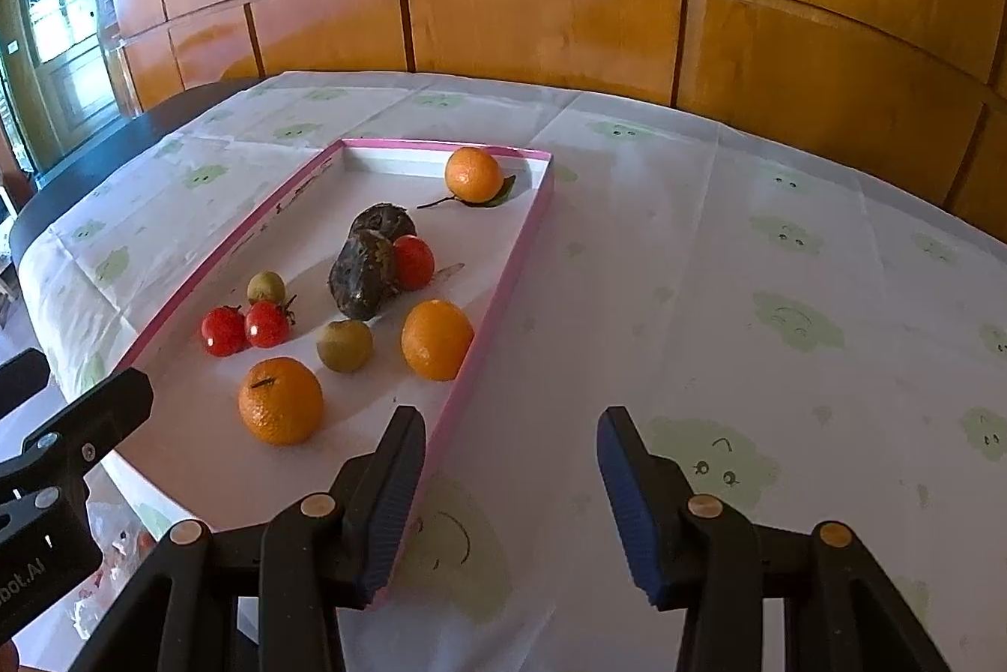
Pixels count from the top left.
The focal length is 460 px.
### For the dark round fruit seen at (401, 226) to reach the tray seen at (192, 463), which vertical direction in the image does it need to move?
Down

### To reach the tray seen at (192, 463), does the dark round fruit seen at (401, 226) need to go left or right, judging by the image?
Left

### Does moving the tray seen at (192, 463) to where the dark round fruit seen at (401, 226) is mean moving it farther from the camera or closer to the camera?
Farther

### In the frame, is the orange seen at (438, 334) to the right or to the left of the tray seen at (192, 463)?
Right

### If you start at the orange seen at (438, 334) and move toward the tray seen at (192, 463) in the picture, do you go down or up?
Down

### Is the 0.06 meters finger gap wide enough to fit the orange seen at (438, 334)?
Yes

